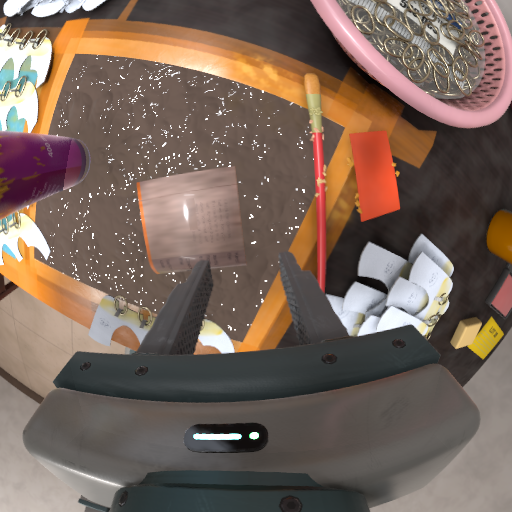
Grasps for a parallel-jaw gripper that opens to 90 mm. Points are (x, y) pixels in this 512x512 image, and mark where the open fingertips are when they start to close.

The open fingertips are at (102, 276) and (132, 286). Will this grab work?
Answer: No

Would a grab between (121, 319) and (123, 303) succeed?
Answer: Yes

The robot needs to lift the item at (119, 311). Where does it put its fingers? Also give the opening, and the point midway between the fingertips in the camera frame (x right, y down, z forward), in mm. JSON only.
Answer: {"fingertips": [[104, 302], [137, 315]], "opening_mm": 48, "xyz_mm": [-168, 66, 276]}

